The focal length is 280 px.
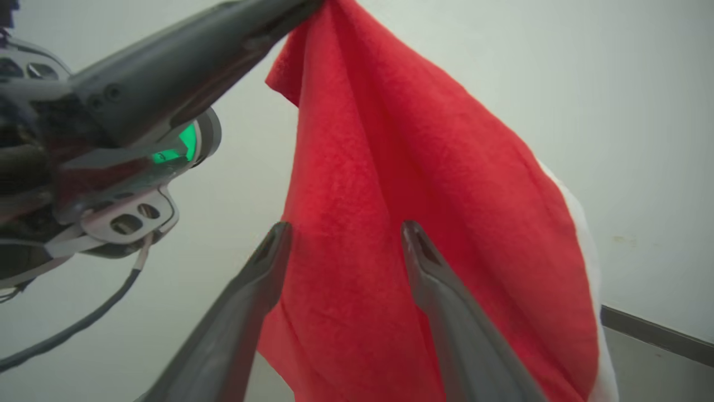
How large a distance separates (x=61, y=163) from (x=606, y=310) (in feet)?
2.447

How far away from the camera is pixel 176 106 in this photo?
0.091 meters

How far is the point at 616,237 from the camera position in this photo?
0.439 metres

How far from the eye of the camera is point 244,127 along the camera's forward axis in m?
0.493

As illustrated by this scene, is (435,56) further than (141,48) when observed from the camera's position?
Yes

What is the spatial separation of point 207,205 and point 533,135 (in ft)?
1.946

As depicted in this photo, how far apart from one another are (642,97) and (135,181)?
0.534 m

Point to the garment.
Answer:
(419, 168)

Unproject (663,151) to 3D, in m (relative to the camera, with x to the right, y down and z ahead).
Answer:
(0.411, -0.094, 0.345)

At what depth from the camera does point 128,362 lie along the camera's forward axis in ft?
1.784

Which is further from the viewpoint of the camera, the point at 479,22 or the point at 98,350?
the point at 98,350

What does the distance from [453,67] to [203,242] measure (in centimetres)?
57.2

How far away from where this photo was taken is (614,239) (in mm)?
444

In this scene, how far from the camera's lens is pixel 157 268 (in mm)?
518

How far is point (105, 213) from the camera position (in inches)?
4.34

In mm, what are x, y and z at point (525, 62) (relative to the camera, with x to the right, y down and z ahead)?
(260, -246, 414)

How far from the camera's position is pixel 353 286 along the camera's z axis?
0.385 ft

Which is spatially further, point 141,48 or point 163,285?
point 163,285
